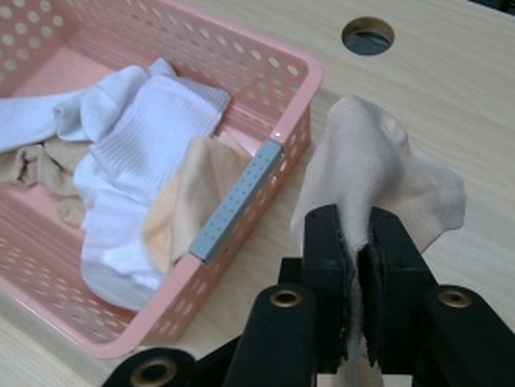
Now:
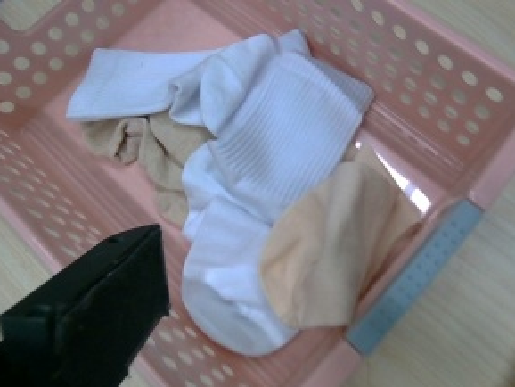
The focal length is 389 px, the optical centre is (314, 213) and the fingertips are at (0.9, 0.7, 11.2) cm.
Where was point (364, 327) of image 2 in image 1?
[200, 238]
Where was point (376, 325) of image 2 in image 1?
[209, 234]
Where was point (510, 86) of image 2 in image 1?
[297, 60]
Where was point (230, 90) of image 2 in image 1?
[106, 107]
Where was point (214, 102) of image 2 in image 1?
[92, 118]
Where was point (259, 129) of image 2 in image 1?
[135, 134]
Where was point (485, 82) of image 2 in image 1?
[284, 63]
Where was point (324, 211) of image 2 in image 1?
[181, 177]
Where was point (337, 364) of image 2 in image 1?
[182, 269]
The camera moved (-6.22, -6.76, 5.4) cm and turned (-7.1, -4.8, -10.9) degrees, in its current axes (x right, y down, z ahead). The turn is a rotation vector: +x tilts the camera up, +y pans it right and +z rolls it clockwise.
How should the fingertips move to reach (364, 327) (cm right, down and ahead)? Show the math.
Match in image 1: (200, 238)
Lens distortion: small
Without the rotation = (200, 238) rotated by (7.1, 4.8, 10.9) degrees = (236, 171)
Shift in y = 171 − 327 = -156 px
Pixels from centre = 171 − 213 = -42 px
Depth = (focal length × move down − pixels from centre × move ahead) ÷ shift = (389 × (-6.76) − (-42) × 5.4) ÷ (-156) = (-2629.64 − (-226.8)) ÷ (-156) = -2402.84 ÷ (-156) = 15.4 cm
Right of the camera = (x − centre x) × depth ÷ focal length = (364 − 314) × 15.4 ÷ 389 = 2.0 cm
Down from the camera = (y − centre y) × depth ÷ focal length = (327 − 213) × 15.4 ÷ 389 = 4.5 cm
Offset = (right, down, depth) − fingertips = (2.0, 4.5, 15.4) − (0.9, 0.7, 11.2) = (1.1, 3.8, 4.2) cm
Would closing now pinch that exact spot? no
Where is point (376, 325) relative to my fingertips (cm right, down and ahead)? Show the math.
Match in image 1: (209, 234)
Lens distortion: small
Without the rotation = (209, 234) rotated by (7.1, 4.8, 10.9) degrees = (245, 169)
Shift in y = 169 − 325 = -156 px
Pixels from centre = 169 − 213 = -44 px
Depth = (focal length × move down − pixels from centre × move ahead) ÷ shift = (389 × (-6.76) − (-44) × 5.4) ÷ (-156) = (-2629.64 − (-237.6)) ÷ (-156) = -2392.04 ÷ (-156) = 15.3 cm
Right of the camera = (x − centre x) × depth ÷ focal length = (376 − 314) × 15.3 ÷ 389 = 2.4 cm
Down from the camera = (y − centre y) × depth ÷ focal length = (325 − 213) × 15.3 ÷ 389 = 4.4 cm
Offset = (right, down, depth) − fingertips = (2.4, 4.4, 15.3) − (0.9, 0.7, 11.2) = (1.5, 3.7, 4.1) cm
Would closing now pinch that exact spot? no
